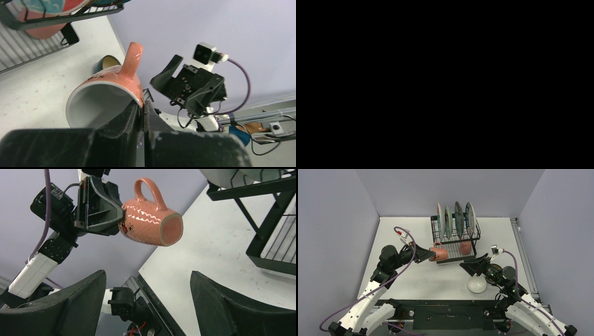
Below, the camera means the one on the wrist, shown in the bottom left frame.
Operator: Tell me how far it is between the surface at x=86, y=251 and the dish rack seen at x=271, y=222. [m] Digits only.
Robot: 0.677
Operator: The surface at x=276, y=174 — depth (m)? Digits only.
Robot: 0.223
Operator: Estimate the camera's range to the surface at x=117, y=323. [m] Digits only.
Robot: 0.717
Operator: At what distance from the camera does the dish rack seen at x=271, y=222 appear (m)? Digits only.
Robot: 0.404
Operator: Give the 3D distance separating the surface at x=20, y=254 and the surface at x=97, y=287. [m] Digits only.
Robot: 0.710
